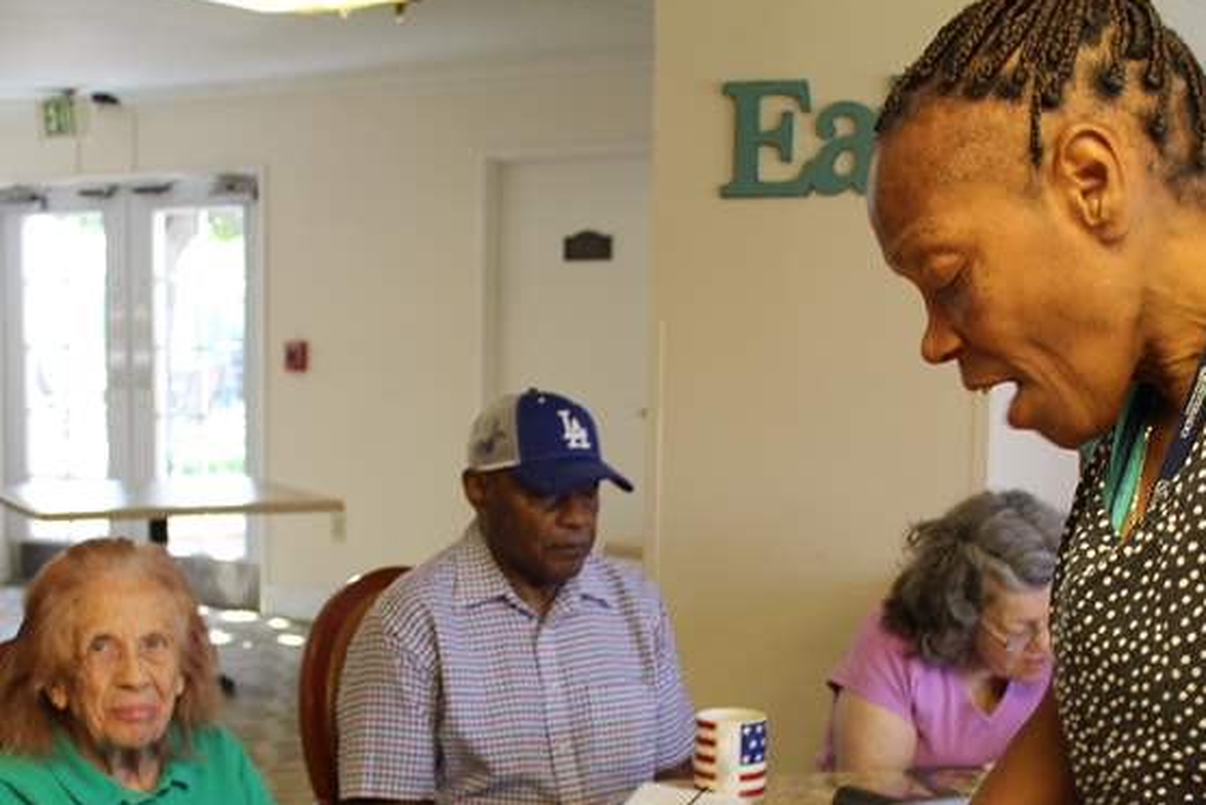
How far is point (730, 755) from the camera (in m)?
2.459
